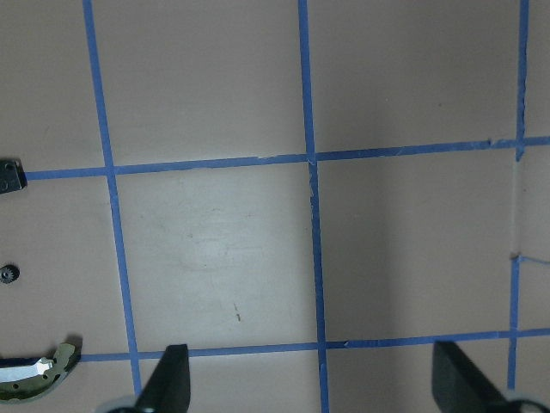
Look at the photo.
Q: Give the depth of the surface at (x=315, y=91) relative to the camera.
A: Looks like 457 millimeters.
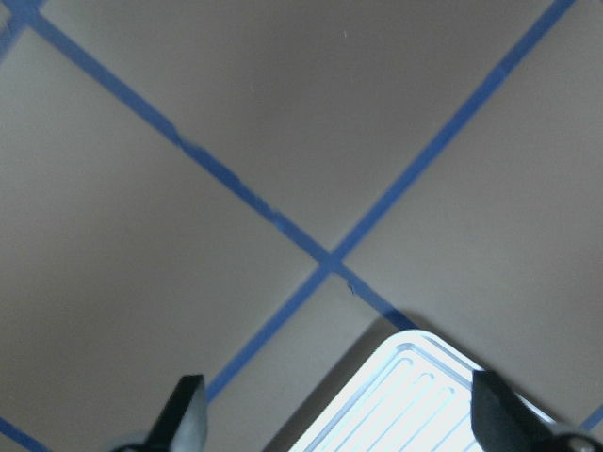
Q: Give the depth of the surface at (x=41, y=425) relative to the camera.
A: Looks like 306 millimeters.
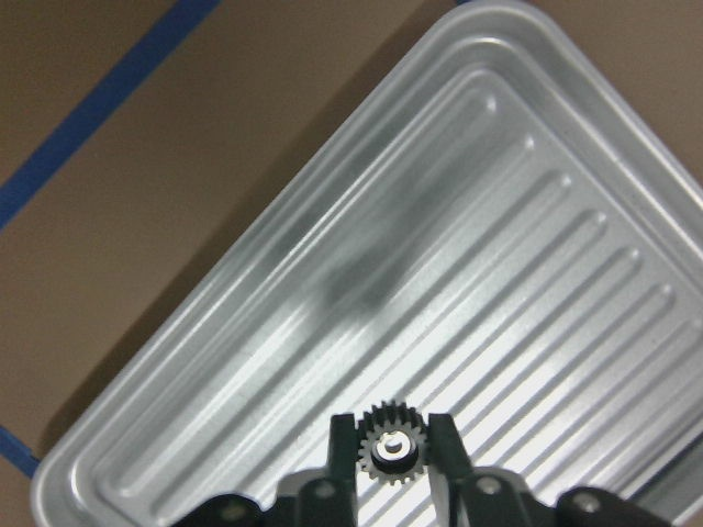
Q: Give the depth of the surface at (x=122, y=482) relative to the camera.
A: Looks like 199 millimeters.
